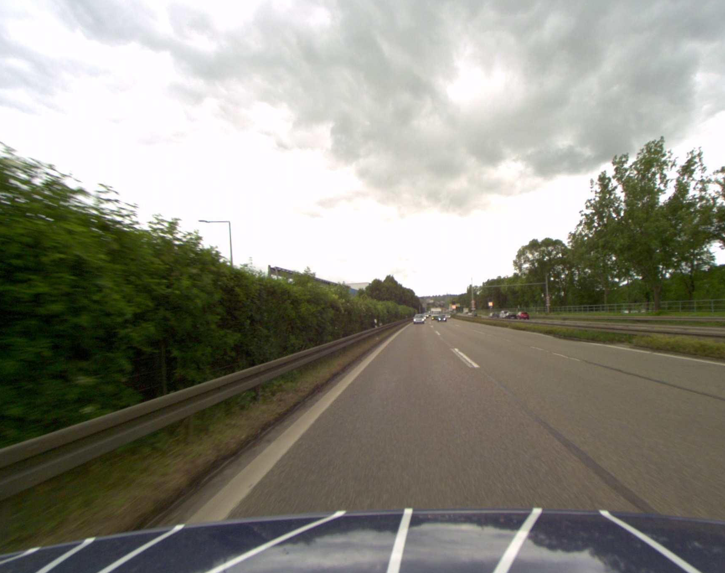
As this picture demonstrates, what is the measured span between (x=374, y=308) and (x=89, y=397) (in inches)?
1041

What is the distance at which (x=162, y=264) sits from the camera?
5708 millimetres

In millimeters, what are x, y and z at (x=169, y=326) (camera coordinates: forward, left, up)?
(5471, 2533, -562)

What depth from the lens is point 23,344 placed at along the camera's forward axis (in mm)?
3433

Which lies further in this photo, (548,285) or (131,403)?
(548,285)

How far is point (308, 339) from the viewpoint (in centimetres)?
1218

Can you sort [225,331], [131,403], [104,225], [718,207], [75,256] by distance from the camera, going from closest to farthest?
[75,256] < [104,225] < [131,403] < [225,331] < [718,207]

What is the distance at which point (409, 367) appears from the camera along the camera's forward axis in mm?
11770

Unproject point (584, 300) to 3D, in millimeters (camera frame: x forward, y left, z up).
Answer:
(65215, -40910, -2530)

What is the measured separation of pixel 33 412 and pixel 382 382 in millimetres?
6858

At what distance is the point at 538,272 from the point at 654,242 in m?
33.9

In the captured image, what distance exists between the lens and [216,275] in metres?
6.70

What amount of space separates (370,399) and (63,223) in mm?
5489

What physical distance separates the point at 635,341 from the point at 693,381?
8.41 m

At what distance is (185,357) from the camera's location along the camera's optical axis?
5976mm

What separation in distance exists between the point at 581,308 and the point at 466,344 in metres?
58.5

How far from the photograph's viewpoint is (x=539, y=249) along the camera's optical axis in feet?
221

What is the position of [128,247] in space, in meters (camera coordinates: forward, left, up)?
(4.90, 2.68, 0.42)

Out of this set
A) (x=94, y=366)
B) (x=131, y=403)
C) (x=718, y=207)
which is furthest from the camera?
(x=718, y=207)

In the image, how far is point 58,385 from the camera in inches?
152

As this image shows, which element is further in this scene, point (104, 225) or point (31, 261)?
point (104, 225)

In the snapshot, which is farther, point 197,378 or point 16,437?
point 197,378

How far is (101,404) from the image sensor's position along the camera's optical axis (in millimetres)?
4189
